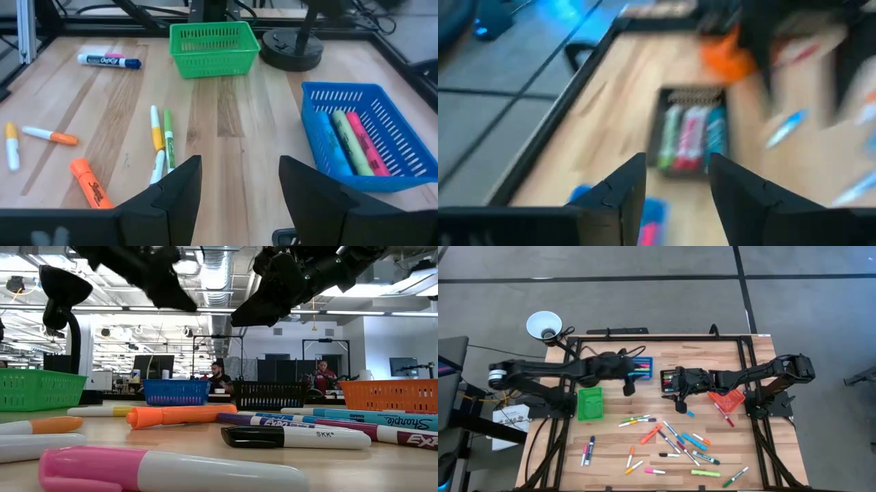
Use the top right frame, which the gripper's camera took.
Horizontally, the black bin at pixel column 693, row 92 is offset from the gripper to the right.
